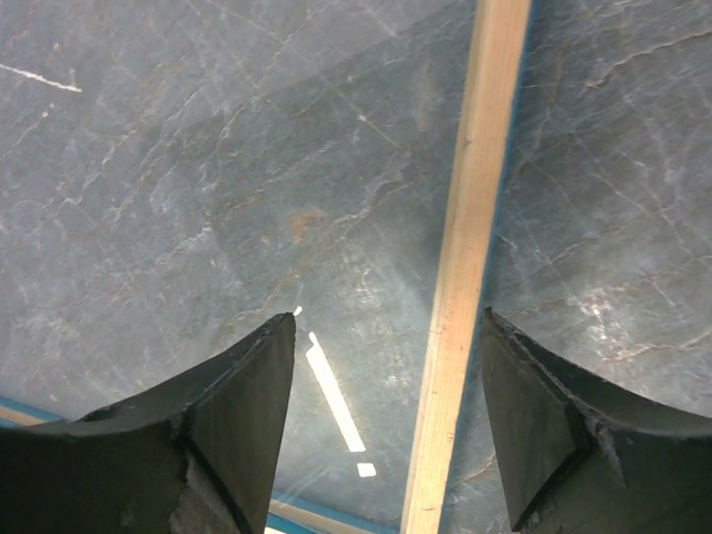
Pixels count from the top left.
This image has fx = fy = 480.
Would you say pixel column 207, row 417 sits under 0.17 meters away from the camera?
yes
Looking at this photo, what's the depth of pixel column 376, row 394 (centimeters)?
It's roughly 22.8 centimeters from the lens.
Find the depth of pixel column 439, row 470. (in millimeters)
Estimated at 205 millimeters.
